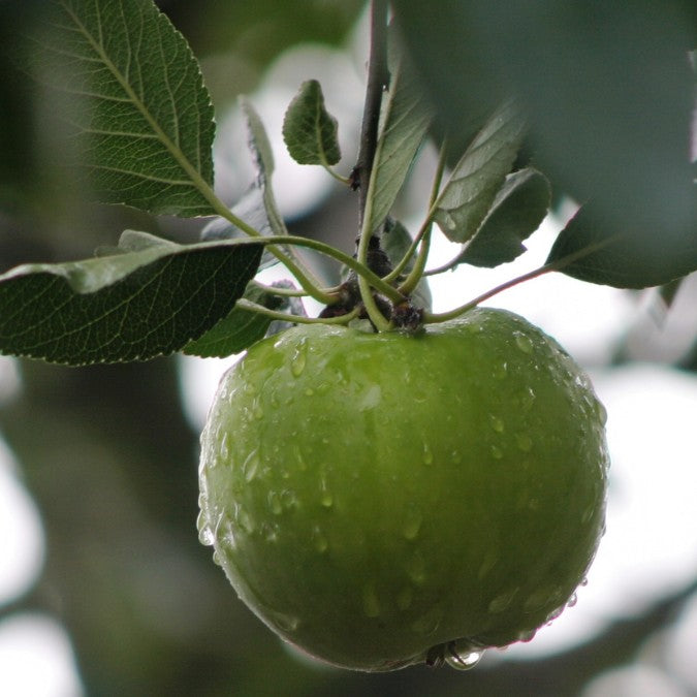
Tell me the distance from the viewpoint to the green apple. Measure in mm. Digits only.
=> 283
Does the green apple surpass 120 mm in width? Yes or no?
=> no
